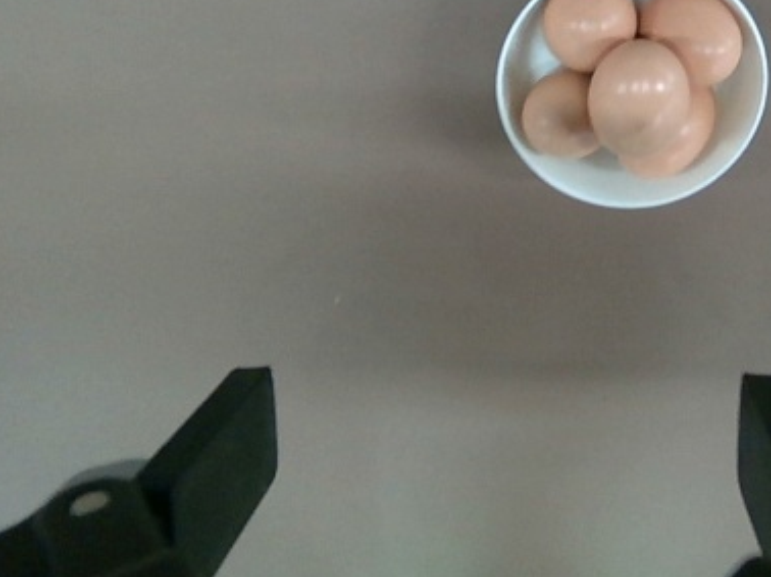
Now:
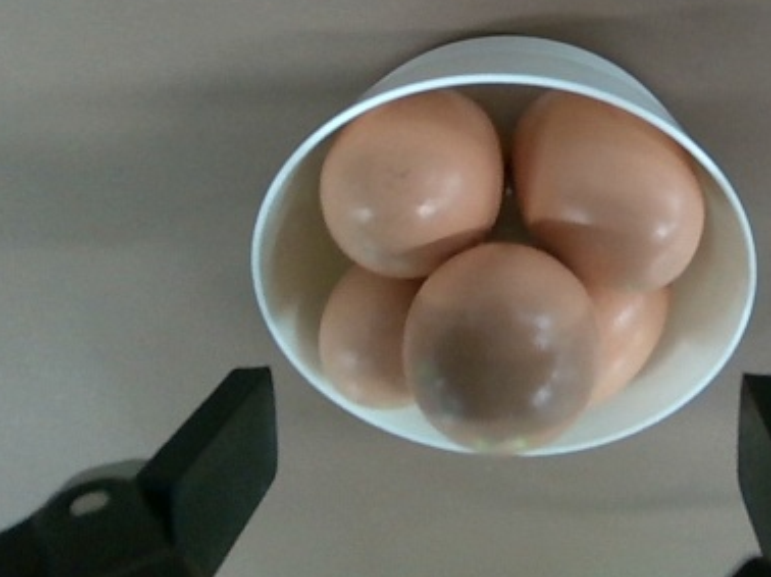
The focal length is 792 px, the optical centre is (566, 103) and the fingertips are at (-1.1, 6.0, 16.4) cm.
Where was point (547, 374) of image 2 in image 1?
[663, 105]
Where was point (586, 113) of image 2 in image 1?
out of view
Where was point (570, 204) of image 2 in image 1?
[673, 32]
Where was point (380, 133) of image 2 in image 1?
out of view
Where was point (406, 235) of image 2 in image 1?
[592, 36]
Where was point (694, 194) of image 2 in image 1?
[737, 35]
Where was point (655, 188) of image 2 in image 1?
[719, 27]
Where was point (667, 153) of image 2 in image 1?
[725, 10]
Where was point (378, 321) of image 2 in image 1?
[562, 98]
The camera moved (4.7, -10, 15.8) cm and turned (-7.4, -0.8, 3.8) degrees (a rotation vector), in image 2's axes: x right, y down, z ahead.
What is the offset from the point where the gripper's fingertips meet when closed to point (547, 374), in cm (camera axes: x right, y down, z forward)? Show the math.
Match in image 1: (663, 105)
Lens distortion: small
Corrected for the turn = (663, 105) rotated by (7.4, 0.8, -3.8) degrees = (672, -5)
Disparity in y = -5 - 374 = -379 px
Pixels from centre = -5 - 103 = -108 px
Depth = (focal length × move down - pixels from centre × move ahead) / disparity = (792 × (-10) - (-108) × 15.8) / (-379) = (-7920 - (-1706.4)) / (-379) = -6213.6 / (-379) = 16.4 cm
Right of the camera = (x - centre x) × depth / focal length = (547 - 566) × 16.4 / 792 = -0.4 cm
Down from the camera = (y - centre y) × depth / focal length = (374 - 103) × 16.4 / 792 = 5.6 cm
From the fingertips = (right, down, depth) - fingertips = (-0.4, 5.6, 16.4) - (-1.1, 6.0, 16.4) = (0.7, -0.4, 0.0) cm
Would closing now pinch that exact spot? yes
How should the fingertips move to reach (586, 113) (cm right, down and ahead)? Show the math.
Match in image 1: out of view, so can't triangulate
Estimated depth ≈ 18.2 cm
Right of the camera = (x - centre x) × depth / focal length = (586 - 566) × 18.2 / 792 = 0.5 cm
Down from the camera = (y - centre y) × depth / focal length = (113 - 103) × 18.2 / 792 = 0.2 cm
From the fingertips = (right, down, depth) - fingertips = (0.5, 0.2, 18.2) - (-1.1, 6.0, 16.4) = (1.6, -5.8, 1.8) cm
Would closing now pinch that exact spot? no
